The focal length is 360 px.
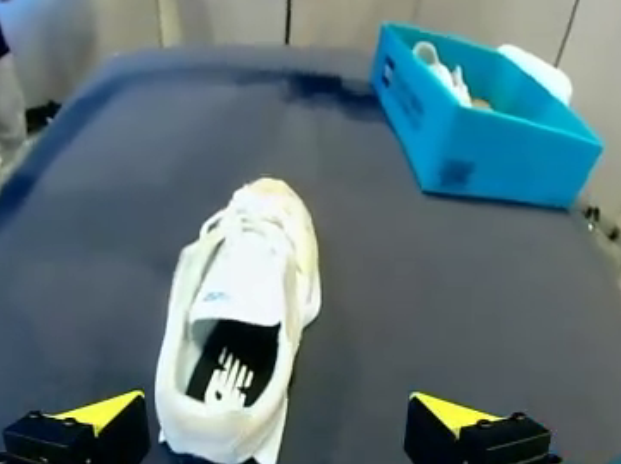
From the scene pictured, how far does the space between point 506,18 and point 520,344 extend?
182.3 cm

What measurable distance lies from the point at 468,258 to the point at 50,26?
7.857ft

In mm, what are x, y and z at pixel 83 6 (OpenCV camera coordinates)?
(-1224, -1333, 1453)

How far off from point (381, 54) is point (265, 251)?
1.852ft

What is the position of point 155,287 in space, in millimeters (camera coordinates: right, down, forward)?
(-155, 54, 337)

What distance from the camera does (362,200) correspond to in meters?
0.461

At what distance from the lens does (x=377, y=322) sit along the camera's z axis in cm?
34.1

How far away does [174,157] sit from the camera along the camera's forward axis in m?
0.486

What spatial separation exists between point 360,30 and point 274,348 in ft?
5.835

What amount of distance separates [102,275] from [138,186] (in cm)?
14.7

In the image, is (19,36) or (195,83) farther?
(19,36)

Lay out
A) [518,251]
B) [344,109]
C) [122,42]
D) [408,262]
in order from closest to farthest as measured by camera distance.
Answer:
[408,262], [518,251], [344,109], [122,42]

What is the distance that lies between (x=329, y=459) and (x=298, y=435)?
33 mm

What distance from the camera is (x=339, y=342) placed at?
32.1 cm

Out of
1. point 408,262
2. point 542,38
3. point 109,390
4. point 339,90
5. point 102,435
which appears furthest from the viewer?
point 542,38

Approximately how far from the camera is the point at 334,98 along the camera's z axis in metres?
0.658

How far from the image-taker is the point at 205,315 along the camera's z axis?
0.213 metres

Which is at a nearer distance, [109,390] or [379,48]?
[109,390]

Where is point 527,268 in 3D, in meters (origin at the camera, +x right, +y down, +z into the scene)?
(0.288, 0.041, 0.417)

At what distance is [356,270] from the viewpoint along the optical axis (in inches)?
15.03

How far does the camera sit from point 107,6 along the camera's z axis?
149.4 centimetres

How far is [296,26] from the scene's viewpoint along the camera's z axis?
1568 mm

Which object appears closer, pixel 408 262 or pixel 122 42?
pixel 408 262
